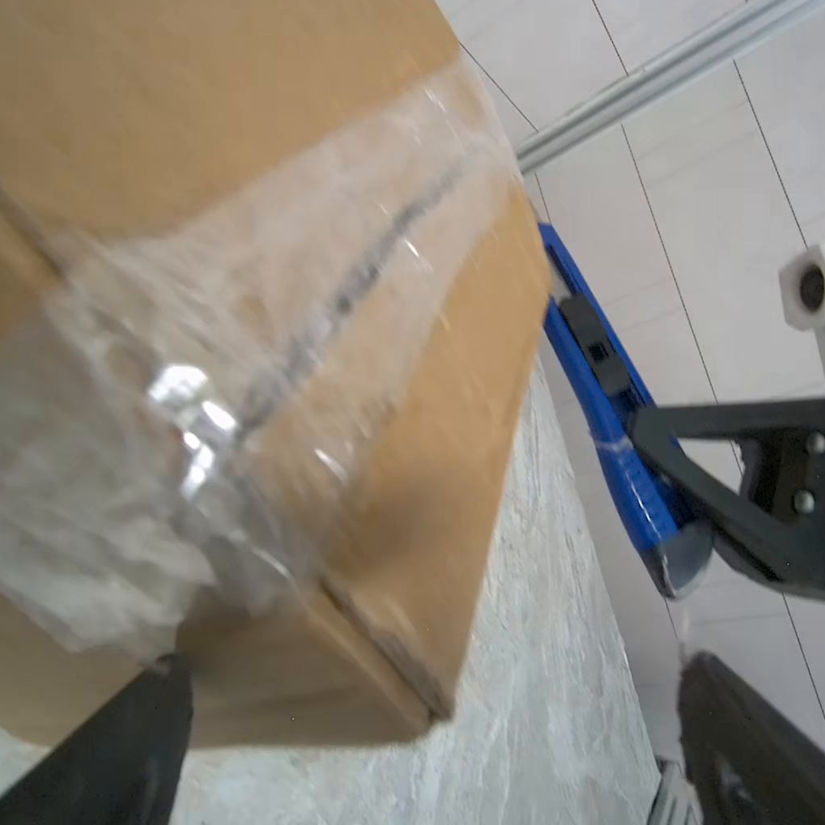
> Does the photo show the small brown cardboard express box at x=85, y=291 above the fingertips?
Yes.
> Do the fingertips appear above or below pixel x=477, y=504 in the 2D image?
Below.
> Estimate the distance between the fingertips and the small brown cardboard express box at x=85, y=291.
~7.8 cm.
